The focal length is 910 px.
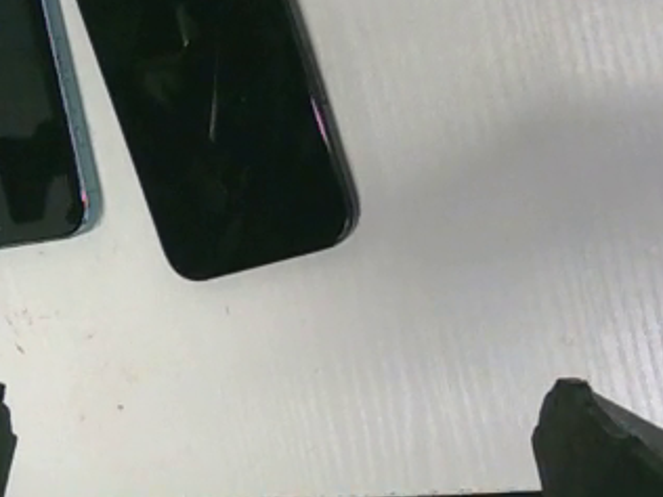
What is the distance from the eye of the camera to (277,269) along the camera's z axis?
0.995ft

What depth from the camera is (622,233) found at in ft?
0.86

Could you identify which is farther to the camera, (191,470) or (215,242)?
(191,470)

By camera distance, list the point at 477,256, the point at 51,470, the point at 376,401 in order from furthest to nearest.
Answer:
1. the point at 51,470
2. the point at 376,401
3. the point at 477,256

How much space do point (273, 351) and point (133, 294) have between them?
58mm

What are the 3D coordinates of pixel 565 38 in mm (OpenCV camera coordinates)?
(64, -58, 256)

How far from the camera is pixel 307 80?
0.28 meters

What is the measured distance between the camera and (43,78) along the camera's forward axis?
0.31 m

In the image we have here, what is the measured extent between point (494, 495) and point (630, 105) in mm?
129

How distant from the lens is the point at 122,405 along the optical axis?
340mm

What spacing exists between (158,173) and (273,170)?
0.04 metres

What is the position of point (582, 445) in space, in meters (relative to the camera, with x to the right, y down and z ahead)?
(0.036, 0.028, 0.130)

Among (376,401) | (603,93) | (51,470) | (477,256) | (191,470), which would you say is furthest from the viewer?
(51,470)

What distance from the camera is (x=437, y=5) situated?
0.875ft

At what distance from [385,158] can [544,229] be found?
0.172 feet

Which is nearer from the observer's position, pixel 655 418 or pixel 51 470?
pixel 655 418

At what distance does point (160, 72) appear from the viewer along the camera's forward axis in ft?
0.97

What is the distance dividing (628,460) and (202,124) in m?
0.21

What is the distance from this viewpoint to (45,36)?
1.015 ft

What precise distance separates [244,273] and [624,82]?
0.439 feet

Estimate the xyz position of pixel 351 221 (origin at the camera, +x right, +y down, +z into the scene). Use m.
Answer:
(0.006, -0.008, 0.286)

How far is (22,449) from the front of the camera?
1.196 feet
